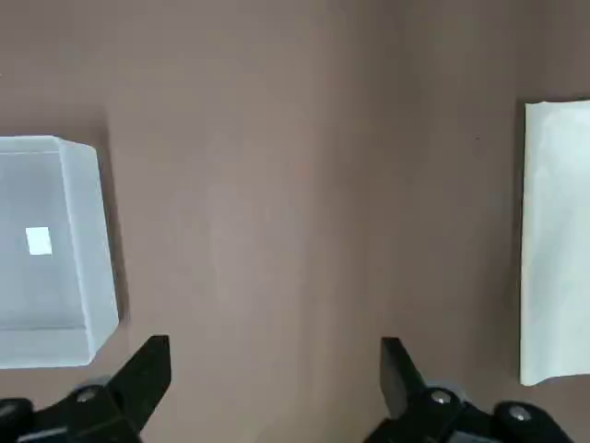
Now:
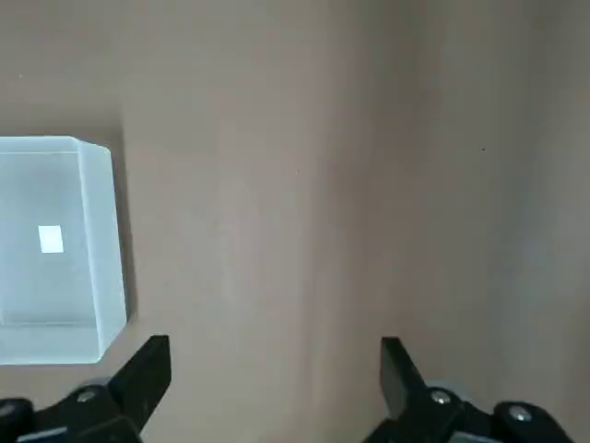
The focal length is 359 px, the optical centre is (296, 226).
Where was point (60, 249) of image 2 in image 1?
[48, 251]
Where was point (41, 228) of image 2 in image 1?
[28, 230]
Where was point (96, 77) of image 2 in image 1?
[78, 75]
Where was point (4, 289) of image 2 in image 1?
out of view
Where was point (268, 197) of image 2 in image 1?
[258, 194]
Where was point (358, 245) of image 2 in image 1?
[350, 239]
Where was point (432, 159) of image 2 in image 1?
[424, 150]
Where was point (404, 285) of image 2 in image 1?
[398, 280]
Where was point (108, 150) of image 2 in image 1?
[94, 150]
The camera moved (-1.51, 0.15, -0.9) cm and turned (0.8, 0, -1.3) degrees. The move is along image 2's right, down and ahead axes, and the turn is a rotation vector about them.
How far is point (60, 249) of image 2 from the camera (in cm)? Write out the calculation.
Match in image 1: (48, 251)
Lens distortion: small
With the camera's turn undone = (48, 251) rotated by (-0.8, 0, 1.3) degrees = (47, 250)
Disparity in x = 47 - 60 = -13 px
Pixels from centre = 47 - 296 = -249 px
Depth = (focal length · move right - pixels from centre · move ahead) / disparity = (359 · (-1.51) - (-249) · (-0.9)) / (-13) = (-542.09 - 224.1) / (-13) = -766.19 / (-13) = 58.9 cm
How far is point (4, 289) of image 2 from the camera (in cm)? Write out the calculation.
Match in image 1: out of view, so can't triangulate
Depth ≈ 58.8 cm
